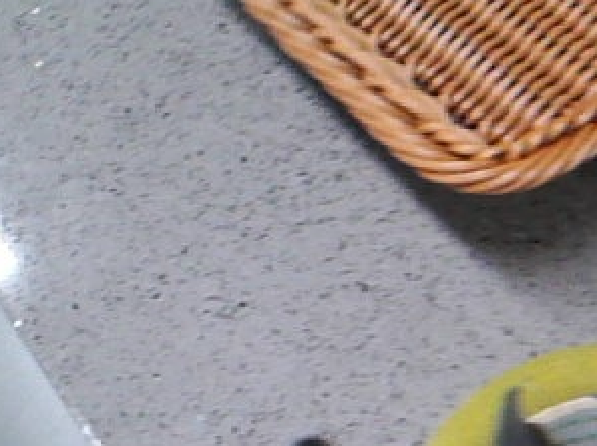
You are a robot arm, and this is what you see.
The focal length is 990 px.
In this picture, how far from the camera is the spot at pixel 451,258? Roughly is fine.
Its depth is about 33 centimetres.
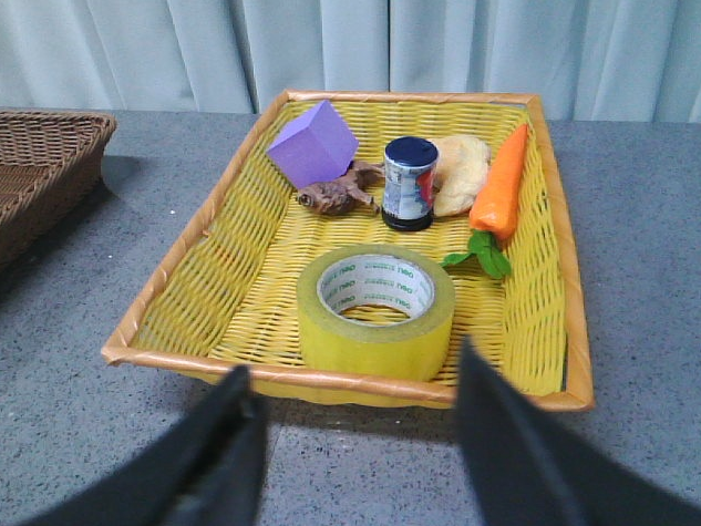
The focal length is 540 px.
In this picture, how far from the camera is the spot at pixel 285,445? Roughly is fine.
Its depth is about 36 centimetres.
